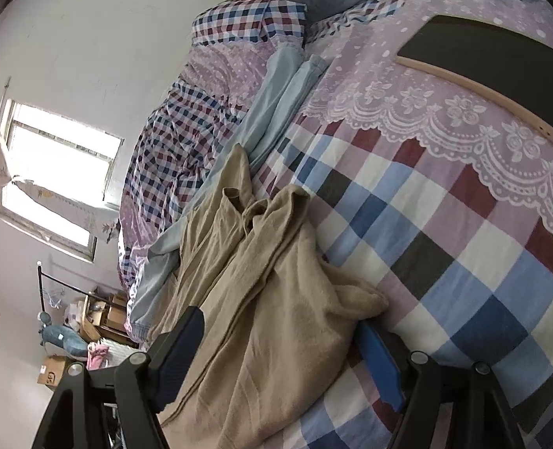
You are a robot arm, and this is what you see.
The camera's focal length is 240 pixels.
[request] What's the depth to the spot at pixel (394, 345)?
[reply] 7.6 centimetres
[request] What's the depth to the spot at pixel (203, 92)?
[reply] 79.3 centimetres
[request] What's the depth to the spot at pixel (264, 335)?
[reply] 15.4 centimetres
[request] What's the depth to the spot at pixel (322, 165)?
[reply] 19.4 centimetres
